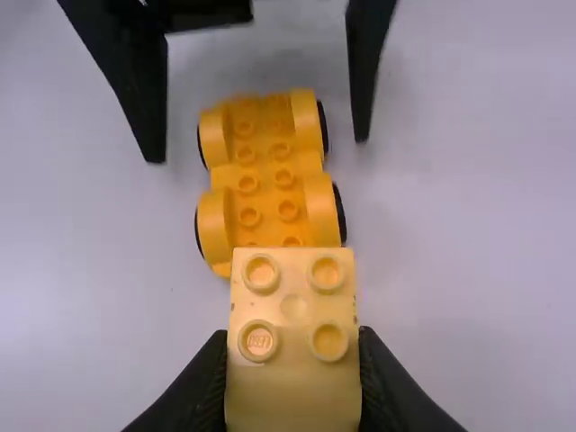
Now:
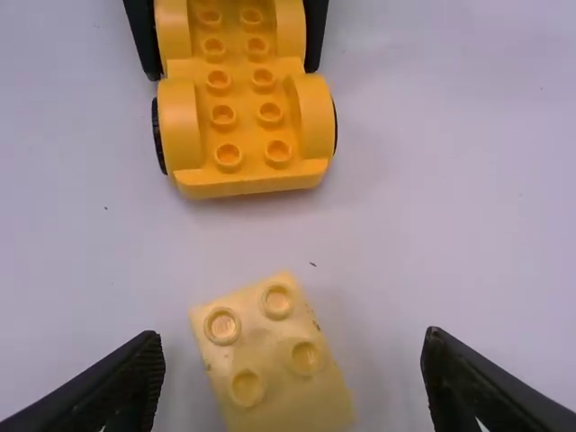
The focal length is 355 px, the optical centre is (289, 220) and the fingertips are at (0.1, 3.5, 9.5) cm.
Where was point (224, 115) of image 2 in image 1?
[251, 215]
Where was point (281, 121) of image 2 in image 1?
[296, 217]
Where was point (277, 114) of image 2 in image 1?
[293, 210]
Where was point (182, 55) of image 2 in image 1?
[222, 162]
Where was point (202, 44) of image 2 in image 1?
[236, 153]
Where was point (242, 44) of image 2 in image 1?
[270, 147]
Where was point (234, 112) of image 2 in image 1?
[257, 213]
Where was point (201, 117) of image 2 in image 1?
[232, 218]
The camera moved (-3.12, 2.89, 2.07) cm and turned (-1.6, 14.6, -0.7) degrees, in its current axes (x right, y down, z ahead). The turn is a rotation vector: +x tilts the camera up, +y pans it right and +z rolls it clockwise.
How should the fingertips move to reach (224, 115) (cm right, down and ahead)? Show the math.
Same point in image 1: (251, 215)
Lens distortion: small
With the camera's turn undone = (251, 215) rotated by (1.6, -14.6, 0.7) degrees = (155, 203)
Disparity in y = 203 − 115 = 88 px
Pixels from centre = 203 − 220 = -17 px
Depth = (focal length × move down − pixels from centre × move ahead) / disparity = (355 × 2.89 − (-17) × 2.07) / 88 = (1025.95 − (-35.19)) / 88 = 1061.14 / 88 = 12.1 cm
Right of the camera = (x − centre x) × depth / focal length = (224 − 289) × 12.1 / 355 = -2.2 cm
Down from the camera = (y − centre y) × depth / focal length = (115 − 220) × 12.1 / 355 = -3.6 cm
Offset = (right, down, depth) − fingertips = (-2.2, -3.6, 12.1) − (0.1, 3.5, 9.5) = (-2.3, -7.1, 2.6) cm
If I closed now, would that point be between the fingertips? no
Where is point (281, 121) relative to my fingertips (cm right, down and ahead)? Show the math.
Same point in image 1: (296, 217)
Lens distortion: small
With the camera's turn undone = (296, 217) rotated by (1.6, -14.6, 0.7) degrees = (204, 206)
Disparity in y = 206 − 121 = 85 px
Pixels from centre = 206 − 220 = -14 px
Depth = (focal length × move down − pixels from centre × move ahead) / disparity = (355 × 2.89 − (-14) × 2.07) / 85 = (1025.95 − (-28.98)) / 85 = 1054.93 / 85 = 12.4 cm
Right of the camera = (x − centre x) × depth / focal length = (281 − 289) × 12.4 / 355 = -0.3 cm
Down from the camera = (y − centre y) × depth / focal length = (121 − 220) × 12.4 / 355 = -3.5 cm
Offset = (right, down, depth) − fingertips = (-0.3, -3.5, 12.4) − (0.1, 3.5, 9.5) = (-0.4, -7.0, 2.9) cm
If I closed now, would that point be between the fingertips? no
